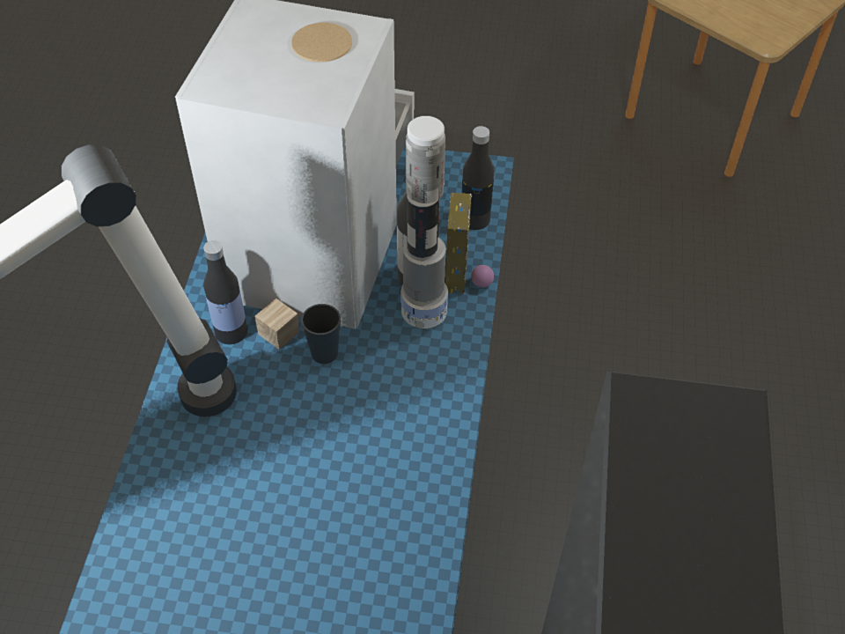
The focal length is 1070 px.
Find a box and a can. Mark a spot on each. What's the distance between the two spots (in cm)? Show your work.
Box: at (458, 242), depth ≈ 190.5 cm
Can: at (424, 275), depth ≈ 184.8 cm
Offset in the image plane ≈ 8.5 cm
Depth offset = 190.5 - 184.8 = 5.7 cm
Distance = sqrt(offset in the image plane^2 + depth offset^2) = sqrt(8.5^2 + 5.7^2) = 10.2 cm
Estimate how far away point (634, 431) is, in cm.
104.2
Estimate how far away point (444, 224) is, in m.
2.127
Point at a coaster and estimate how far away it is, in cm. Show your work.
Pixel: (321, 42)
Opposite edges: (291, 42), (351, 42)
Size in the image = 351 - 291 = 60 px
Real size ≈ 9.5 cm
Depth = focal length * real size / size in the image = 1070 * 9.5 / 60 = 169.4 cm
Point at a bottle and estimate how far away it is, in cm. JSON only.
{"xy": [479, 180], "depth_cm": 200.9}
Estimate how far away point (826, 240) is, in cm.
311.6
